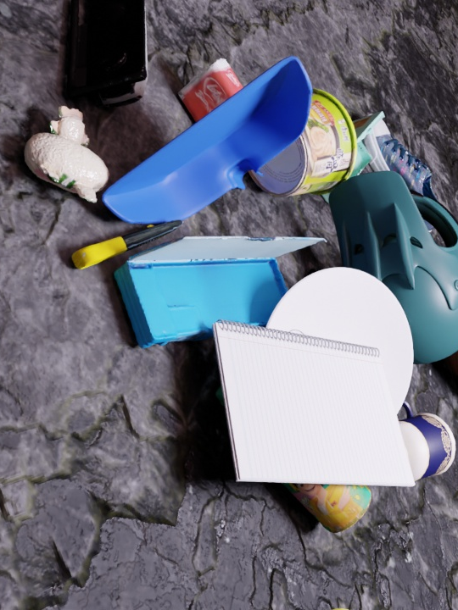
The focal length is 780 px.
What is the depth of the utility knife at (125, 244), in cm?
83.2
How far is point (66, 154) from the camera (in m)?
0.760
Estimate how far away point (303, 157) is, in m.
1.002
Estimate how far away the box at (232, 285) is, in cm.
86.3
